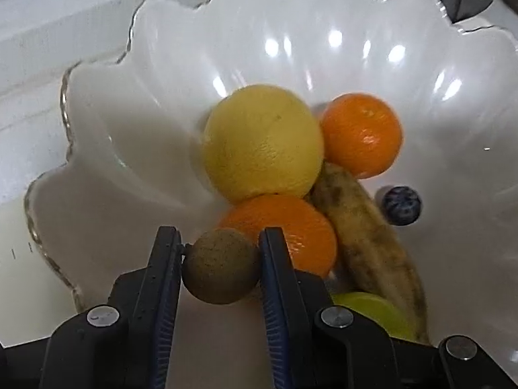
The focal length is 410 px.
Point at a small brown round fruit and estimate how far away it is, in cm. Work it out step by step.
Location: (222, 266)
Edges: (221, 228), (221, 305)
Span in the image = 305 - 228 = 77 px
True span: about 2.2 cm
Depth = focal length * true span / span in the image = 410 * 2.2 / 77 = 11.7 cm
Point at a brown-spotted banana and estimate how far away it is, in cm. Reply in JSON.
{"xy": [365, 235], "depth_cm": 16.3}
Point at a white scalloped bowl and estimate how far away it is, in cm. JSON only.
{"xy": [480, 54], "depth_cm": 22.3}
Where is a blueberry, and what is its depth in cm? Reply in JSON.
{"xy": [400, 204], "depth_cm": 19.0}
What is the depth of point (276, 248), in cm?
10.6
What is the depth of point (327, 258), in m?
0.15
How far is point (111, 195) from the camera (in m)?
0.17
